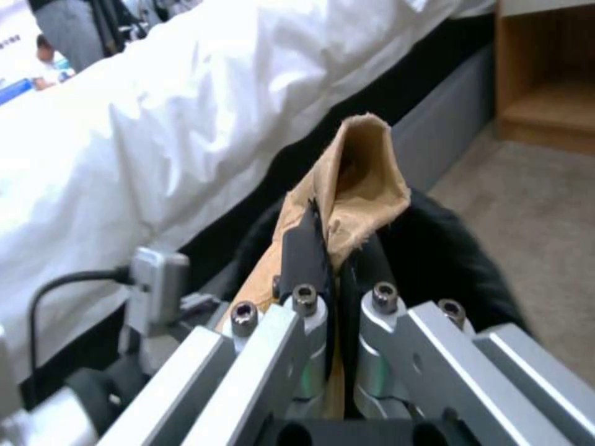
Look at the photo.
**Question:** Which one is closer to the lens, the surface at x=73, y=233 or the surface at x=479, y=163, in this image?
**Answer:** The surface at x=73, y=233

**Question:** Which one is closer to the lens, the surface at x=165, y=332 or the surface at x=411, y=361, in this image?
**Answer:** The surface at x=411, y=361

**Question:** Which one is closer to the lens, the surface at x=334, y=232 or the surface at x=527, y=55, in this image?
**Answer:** The surface at x=334, y=232

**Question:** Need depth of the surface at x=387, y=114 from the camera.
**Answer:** About 797 millimetres

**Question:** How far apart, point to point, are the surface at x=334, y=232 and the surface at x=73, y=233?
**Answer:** About 508 millimetres

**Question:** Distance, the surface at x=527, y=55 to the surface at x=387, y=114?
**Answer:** About 447 millimetres

